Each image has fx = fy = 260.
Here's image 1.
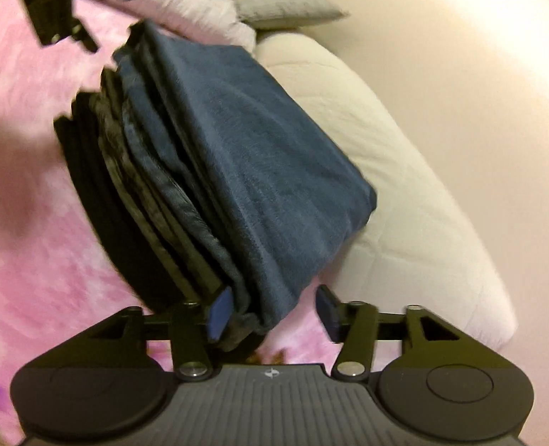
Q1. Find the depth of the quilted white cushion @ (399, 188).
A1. ~417 mm

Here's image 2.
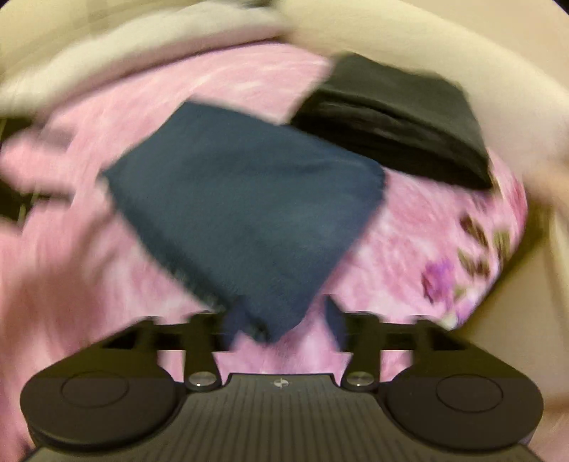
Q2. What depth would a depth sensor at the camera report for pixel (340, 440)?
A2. ~39 mm

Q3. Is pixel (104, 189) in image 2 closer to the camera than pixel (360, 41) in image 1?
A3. yep

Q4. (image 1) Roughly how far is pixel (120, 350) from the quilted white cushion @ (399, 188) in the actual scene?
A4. ~452 mm

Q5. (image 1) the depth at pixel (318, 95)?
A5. ~566 mm

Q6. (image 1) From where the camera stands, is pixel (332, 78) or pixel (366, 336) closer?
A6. pixel (366, 336)

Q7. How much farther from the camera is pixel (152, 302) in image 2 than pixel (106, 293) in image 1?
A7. 54 mm

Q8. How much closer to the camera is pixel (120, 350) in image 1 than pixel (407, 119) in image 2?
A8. 269 mm

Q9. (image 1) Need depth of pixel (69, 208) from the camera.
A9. ~213 mm

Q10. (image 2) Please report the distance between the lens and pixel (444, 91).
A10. ~376 mm

